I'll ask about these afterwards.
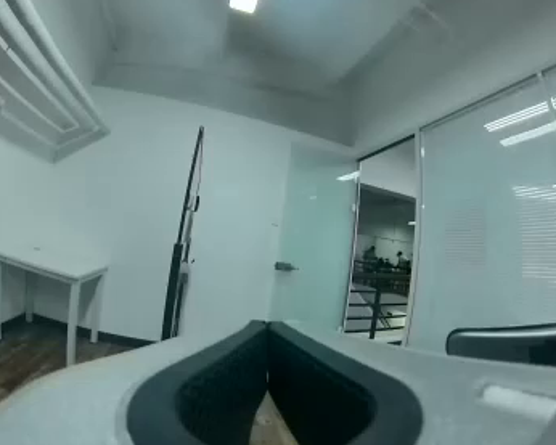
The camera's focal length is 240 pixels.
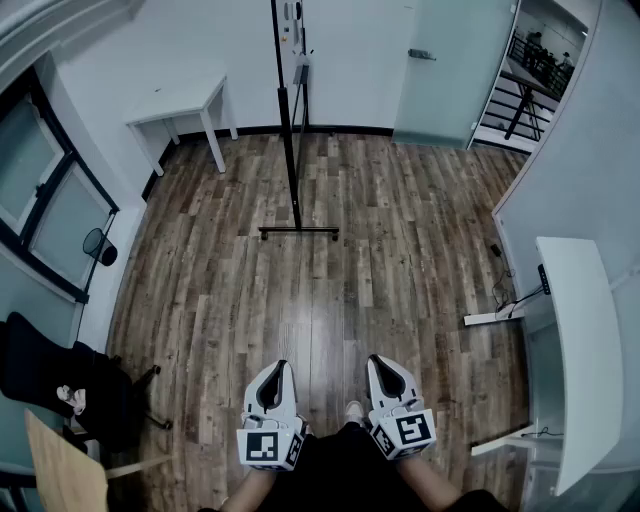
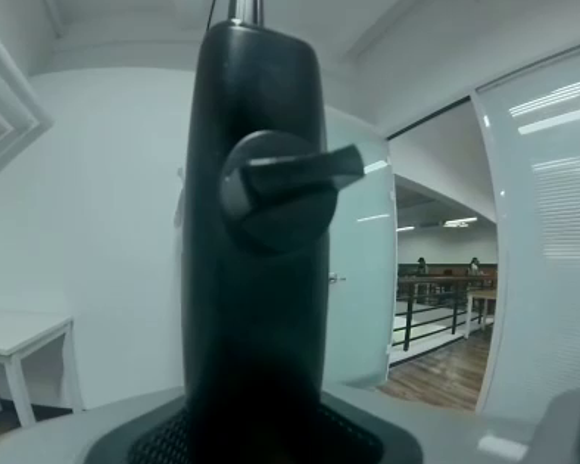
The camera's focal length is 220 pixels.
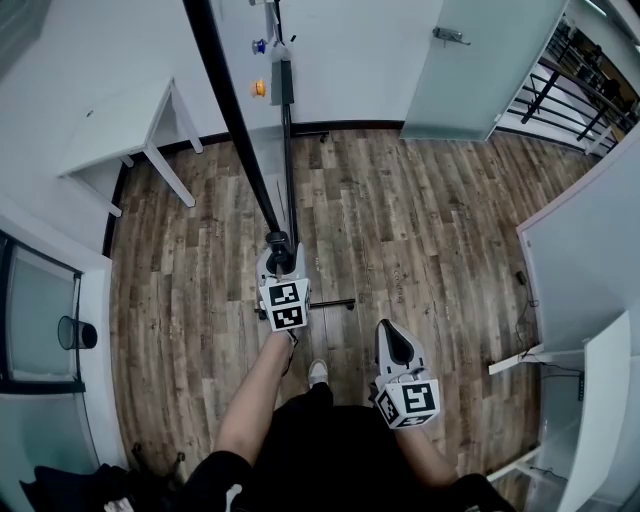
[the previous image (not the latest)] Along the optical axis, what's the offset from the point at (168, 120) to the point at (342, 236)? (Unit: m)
approx. 0.43 m
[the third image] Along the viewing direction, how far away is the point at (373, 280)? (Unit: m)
approx. 1.86 m
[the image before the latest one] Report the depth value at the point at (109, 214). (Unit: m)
approx. 1.11 m
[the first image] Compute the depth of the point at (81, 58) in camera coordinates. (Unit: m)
approx. 1.64 m
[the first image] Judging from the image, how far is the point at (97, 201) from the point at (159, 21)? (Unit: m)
approx. 2.12 m
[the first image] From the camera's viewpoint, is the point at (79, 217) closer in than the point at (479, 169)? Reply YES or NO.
NO
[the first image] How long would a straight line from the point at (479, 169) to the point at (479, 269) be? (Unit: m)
approx. 0.72 m
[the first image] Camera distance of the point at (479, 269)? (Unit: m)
approx. 1.41 m
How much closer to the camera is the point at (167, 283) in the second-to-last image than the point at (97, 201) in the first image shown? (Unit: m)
0.82 m
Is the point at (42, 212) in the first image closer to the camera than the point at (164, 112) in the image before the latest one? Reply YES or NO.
NO
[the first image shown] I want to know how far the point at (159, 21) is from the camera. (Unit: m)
approx. 2.04 m
